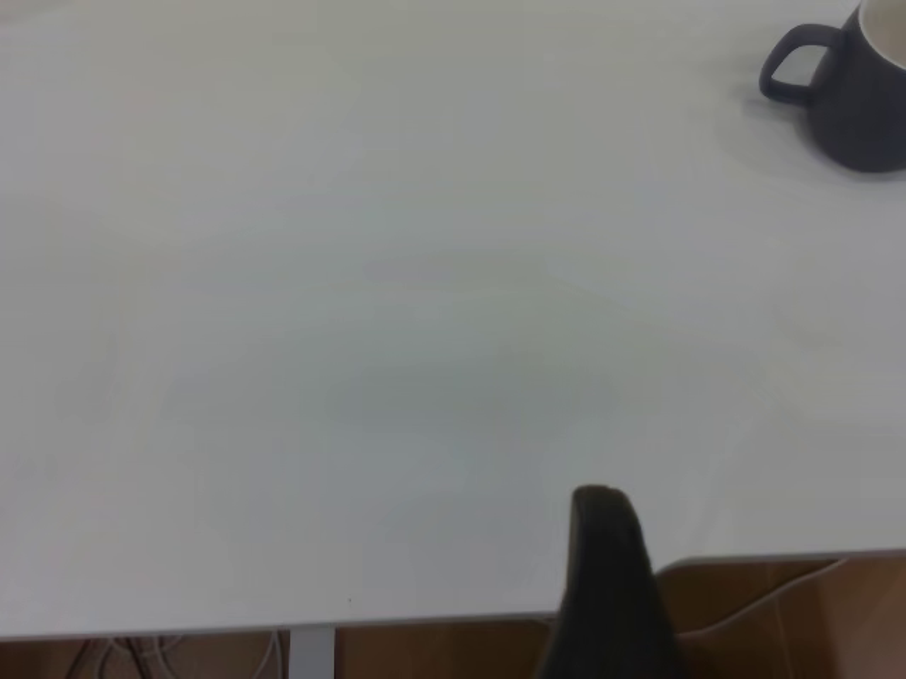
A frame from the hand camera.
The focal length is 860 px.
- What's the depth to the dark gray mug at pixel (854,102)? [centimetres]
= 51.1
